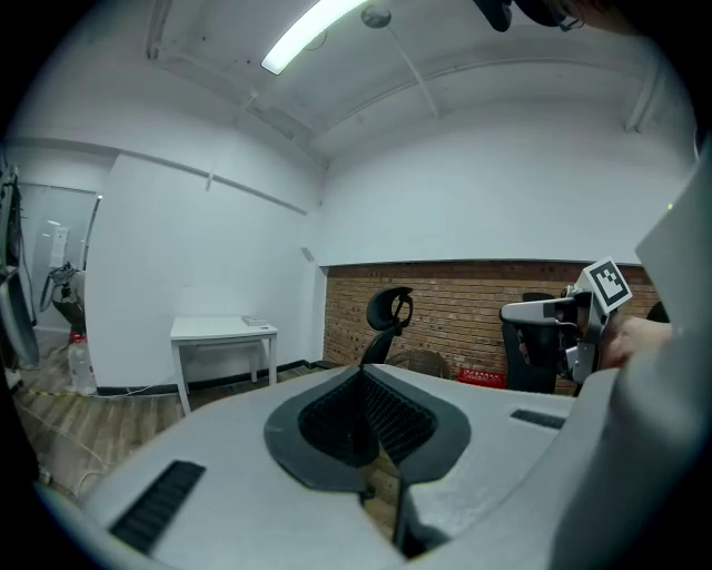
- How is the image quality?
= The view is strongly curved by a fisheye lens, with dark corners and a slightly soft look.
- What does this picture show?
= A wide-angle view of a white-walled room with a brick lower wall, a small white table, office chairs and a large pale surface with a dark-rimmed opening in the foreground.
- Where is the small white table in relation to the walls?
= Next to the plain white wall
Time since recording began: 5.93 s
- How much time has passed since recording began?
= 5.93 s
- Distance from the spot at <504, 219> to the desk at <221, 331> in centimeters? Digits only.
= 232
